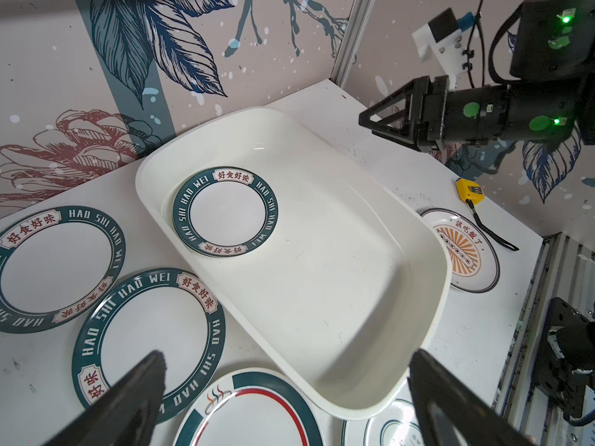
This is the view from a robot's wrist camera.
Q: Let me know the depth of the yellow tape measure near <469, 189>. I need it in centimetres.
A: 63.0 centimetres
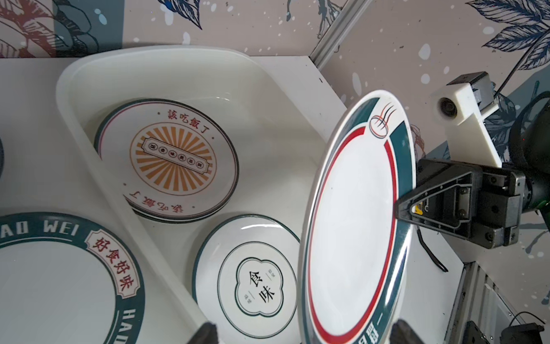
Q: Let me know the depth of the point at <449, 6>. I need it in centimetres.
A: 61.5 centimetres
